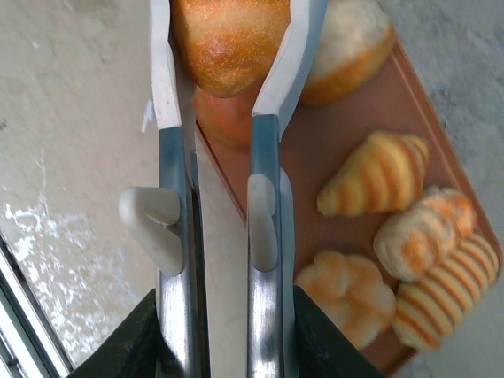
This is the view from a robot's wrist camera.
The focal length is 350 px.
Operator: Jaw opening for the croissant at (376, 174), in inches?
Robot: Just about 3.4 in.
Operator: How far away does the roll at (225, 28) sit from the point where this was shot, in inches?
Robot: That's 4.0 in.
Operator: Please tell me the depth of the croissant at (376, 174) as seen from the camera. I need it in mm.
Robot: The camera is 332 mm from the croissant at (376, 174).
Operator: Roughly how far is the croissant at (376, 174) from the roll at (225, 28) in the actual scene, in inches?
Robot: Straight line: 10.8 in.
